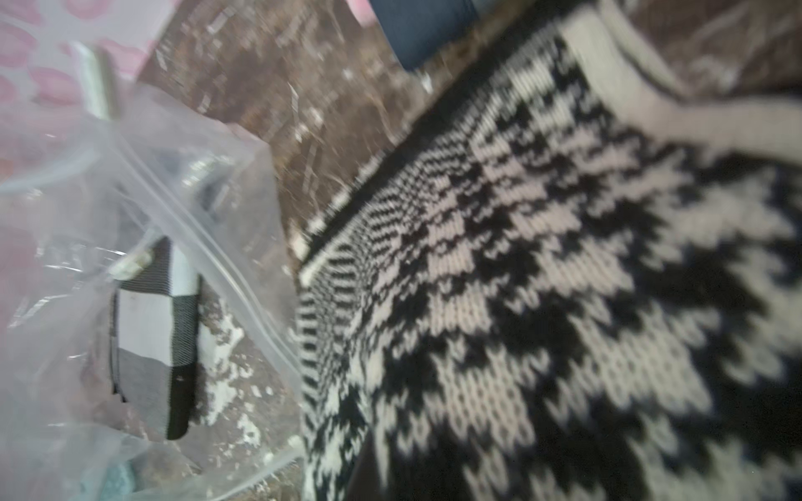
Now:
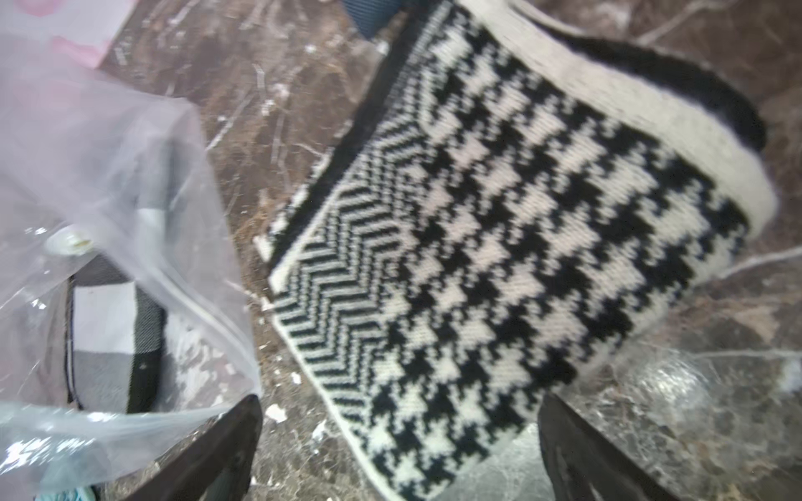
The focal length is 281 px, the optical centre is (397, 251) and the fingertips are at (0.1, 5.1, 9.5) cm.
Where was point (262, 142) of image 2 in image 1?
[295, 169]
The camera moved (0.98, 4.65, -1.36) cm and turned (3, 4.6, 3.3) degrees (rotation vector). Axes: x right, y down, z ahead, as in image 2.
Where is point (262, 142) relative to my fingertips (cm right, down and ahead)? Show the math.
Match in image 1: (295, 169)
Lens distortion: small
Corrected for the turn = (295, 169) rotated by (-3, -4.6, -3.3) degrees = (266, 189)
Disparity in y = 189 - 142 = 47 px
Pixels from centre = 189 - 251 = -62 px
Depth = (focal length * move down - pixels from centre * move ahead) / disparity = (281 * 4.65 - (-62) * (-1.36)) / 47 = (1306.65 - 84.32) / 47 = 1222.33 / 47 = 26.0 cm
Right of the camera ~ -12.5 cm
Down from the camera ~ -9.4 cm
Offset = (right, down, depth) - fingertips = (-12.5, -9.4, 26.0) - (0.1, 5.1, 9.5) = (-12.6, -14.5, 16.5) cm
Would closing now pinch that exact spot? no
